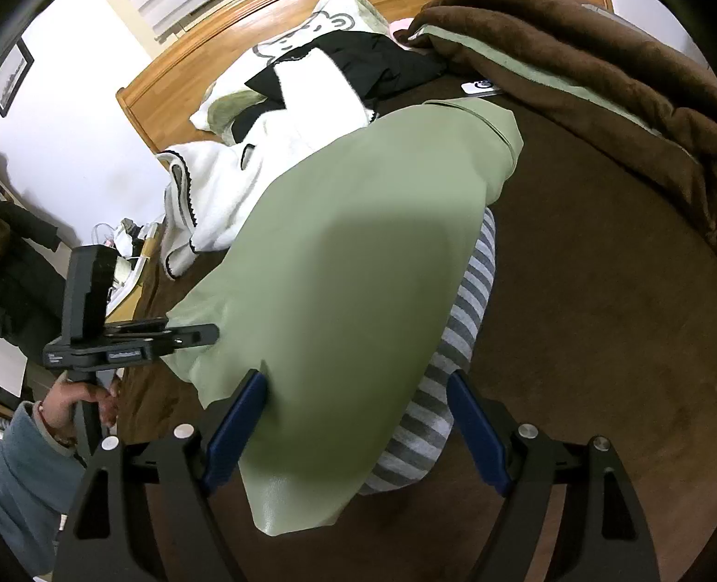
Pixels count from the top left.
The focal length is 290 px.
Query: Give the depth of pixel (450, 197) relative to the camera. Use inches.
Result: 5.9 in or so.
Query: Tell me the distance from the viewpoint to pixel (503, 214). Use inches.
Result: I'd say 11.3 in.
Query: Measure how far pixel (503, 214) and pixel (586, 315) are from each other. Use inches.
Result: 5.8 in or so.
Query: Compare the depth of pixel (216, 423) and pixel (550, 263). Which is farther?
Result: That would be pixel (550, 263).
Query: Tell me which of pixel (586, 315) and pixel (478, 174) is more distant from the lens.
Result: It would be pixel (586, 315).
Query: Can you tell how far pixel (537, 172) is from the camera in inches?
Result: Looks like 11.6 in.
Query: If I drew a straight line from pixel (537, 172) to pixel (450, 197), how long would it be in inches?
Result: roughly 9.9 in
